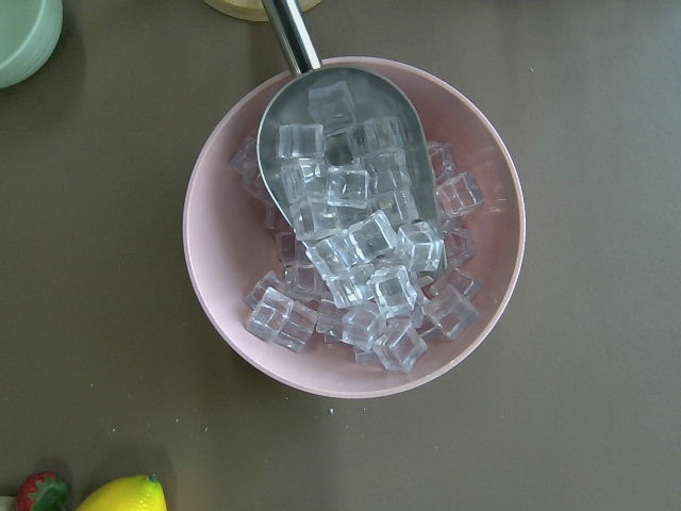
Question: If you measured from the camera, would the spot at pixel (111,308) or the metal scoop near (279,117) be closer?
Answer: The metal scoop near (279,117).

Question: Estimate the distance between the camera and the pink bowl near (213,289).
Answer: About 300 millimeters.

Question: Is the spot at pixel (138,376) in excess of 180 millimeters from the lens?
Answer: Yep.

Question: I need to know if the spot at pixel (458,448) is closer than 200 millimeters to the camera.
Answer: Nope.

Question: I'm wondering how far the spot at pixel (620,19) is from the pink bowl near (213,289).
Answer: About 366 millimeters.

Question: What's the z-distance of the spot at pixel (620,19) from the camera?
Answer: About 379 millimeters.

